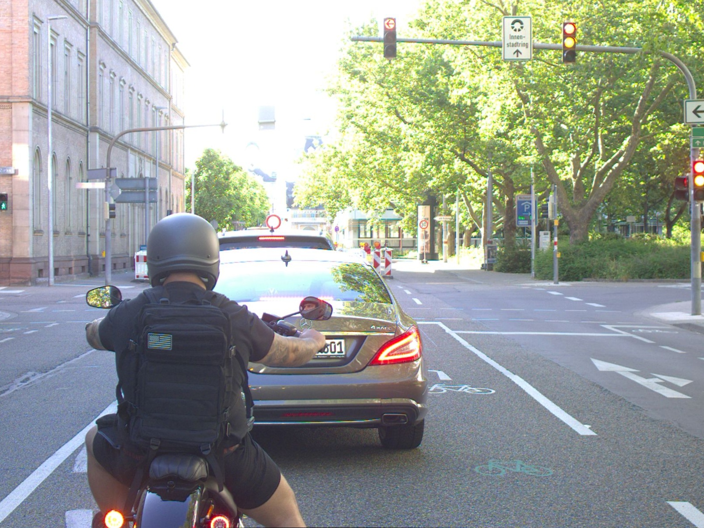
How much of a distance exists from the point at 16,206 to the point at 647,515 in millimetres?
41436

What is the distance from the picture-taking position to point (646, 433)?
39.5 feet

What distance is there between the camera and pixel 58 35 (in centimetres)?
5121

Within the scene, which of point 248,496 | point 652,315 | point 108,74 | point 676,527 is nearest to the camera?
point 248,496

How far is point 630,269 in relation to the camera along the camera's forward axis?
175 feet

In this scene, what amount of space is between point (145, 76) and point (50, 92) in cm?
2193

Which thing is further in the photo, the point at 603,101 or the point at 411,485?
the point at 603,101

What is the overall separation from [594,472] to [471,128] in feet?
198

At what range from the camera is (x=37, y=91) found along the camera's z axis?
48.1 metres

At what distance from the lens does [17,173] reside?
4810 cm

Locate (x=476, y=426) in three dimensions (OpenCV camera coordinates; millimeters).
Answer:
(1015, 1319, 12352)

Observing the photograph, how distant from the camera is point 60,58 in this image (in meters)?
51.3

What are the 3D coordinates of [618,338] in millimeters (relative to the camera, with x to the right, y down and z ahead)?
(4248, 1174, 24082)

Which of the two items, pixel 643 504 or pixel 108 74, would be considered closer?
pixel 643 504

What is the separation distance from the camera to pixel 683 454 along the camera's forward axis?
35.7ft

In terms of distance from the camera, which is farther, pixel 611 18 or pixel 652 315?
pixel 611 18

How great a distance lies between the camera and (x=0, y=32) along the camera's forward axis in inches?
1899

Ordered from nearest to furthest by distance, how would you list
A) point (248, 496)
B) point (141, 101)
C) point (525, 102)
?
point (248, 496) → point (525, 102) → point (141, 101)

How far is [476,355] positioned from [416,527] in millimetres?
11930

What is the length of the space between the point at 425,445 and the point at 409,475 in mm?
645

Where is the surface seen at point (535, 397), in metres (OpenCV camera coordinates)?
(1.78, 1.29, 14.61)

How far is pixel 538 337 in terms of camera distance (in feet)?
79.0

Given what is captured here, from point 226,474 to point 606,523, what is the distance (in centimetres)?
380
